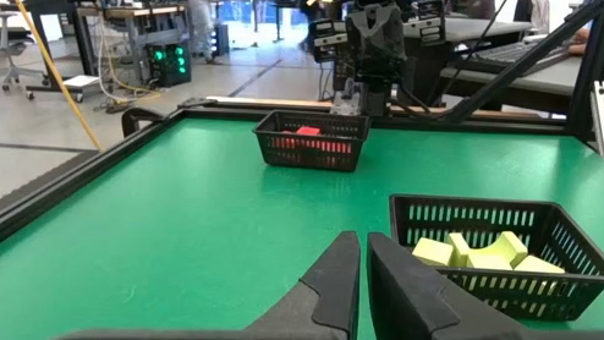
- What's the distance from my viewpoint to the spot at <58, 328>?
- I'd say 293 mm.
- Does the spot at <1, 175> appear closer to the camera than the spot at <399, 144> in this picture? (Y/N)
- N
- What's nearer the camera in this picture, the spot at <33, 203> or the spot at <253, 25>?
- The nearer one is the spot at <33, 203>.
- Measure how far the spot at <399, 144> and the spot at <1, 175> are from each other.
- About 2756 mm apart.
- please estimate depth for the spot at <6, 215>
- The spot at <6, 215> sits about 412 mm away.
